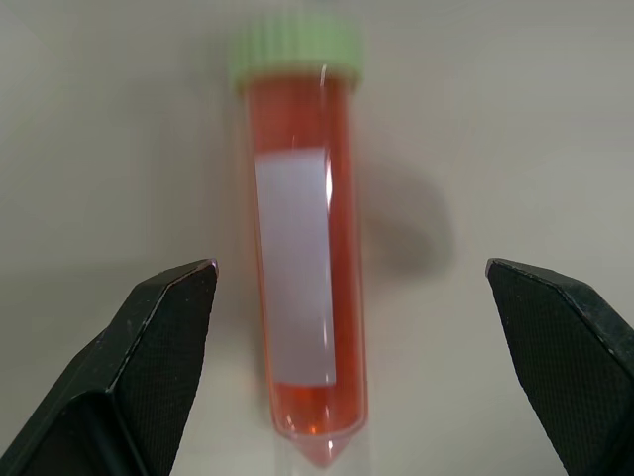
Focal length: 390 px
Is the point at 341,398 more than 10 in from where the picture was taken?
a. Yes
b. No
b
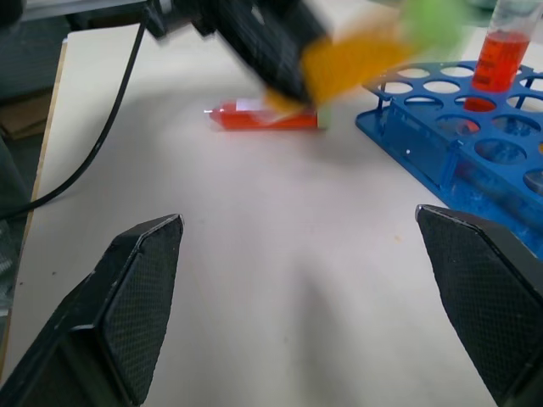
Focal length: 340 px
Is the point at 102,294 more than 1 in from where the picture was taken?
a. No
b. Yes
b
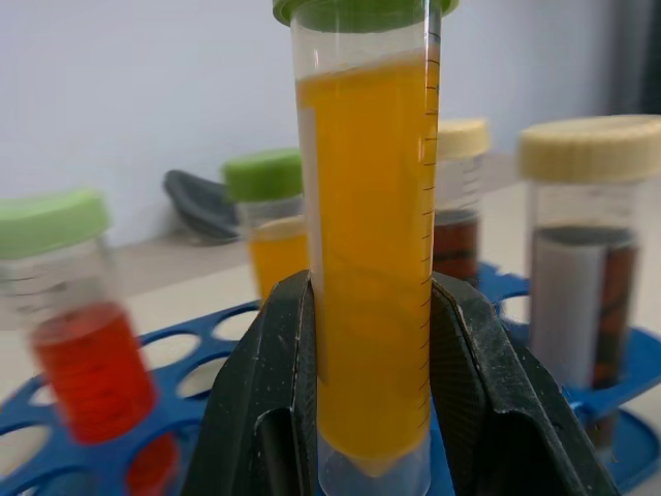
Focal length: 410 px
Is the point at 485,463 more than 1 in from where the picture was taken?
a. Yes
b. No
a
